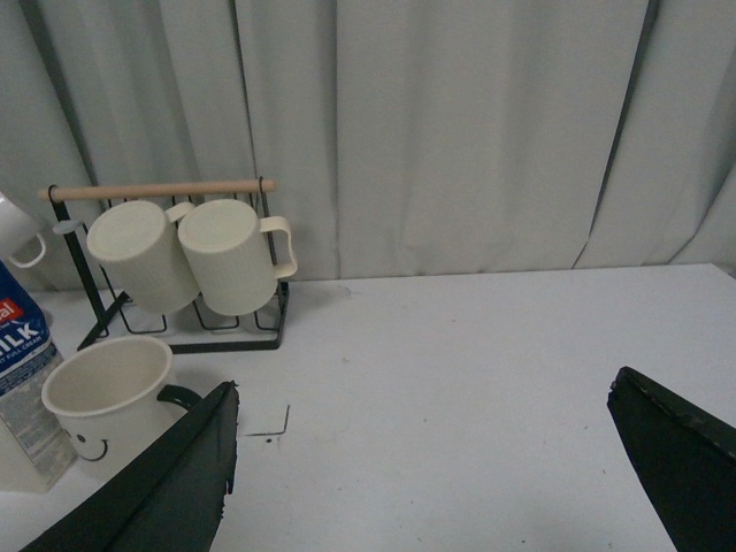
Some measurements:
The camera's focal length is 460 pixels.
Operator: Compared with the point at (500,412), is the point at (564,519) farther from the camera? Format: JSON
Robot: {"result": false}
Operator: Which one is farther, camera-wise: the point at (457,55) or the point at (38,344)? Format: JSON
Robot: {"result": "point at (457,55)"}
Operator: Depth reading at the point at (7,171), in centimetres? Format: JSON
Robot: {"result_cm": 52.1}
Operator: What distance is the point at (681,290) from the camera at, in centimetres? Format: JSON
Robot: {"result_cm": 61.6}
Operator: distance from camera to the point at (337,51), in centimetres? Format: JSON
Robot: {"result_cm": 46.2}
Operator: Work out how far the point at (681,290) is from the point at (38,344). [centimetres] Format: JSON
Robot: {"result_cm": 73.0}
